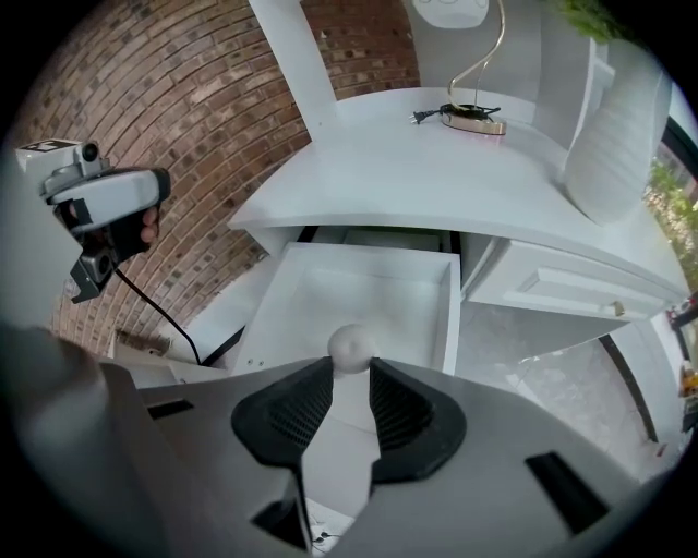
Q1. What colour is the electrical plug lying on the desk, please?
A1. Black

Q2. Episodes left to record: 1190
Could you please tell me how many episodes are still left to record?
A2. There are 1190 episodes left to record.

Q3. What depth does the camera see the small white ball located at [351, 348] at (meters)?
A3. Depth: 0.111 meters.

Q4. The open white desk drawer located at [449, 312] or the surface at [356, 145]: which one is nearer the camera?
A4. The closer one is the open white desk drawer located at [449, 312].

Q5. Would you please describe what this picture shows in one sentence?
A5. A gripper with black fingers holds a small round item over an open drawer of a white desk, with a lamp base and a vase on the desktop, a brick-patterned surface behind, and another hand-held device at the left.

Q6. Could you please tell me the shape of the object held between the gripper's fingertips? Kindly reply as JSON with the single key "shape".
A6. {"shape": "round"}

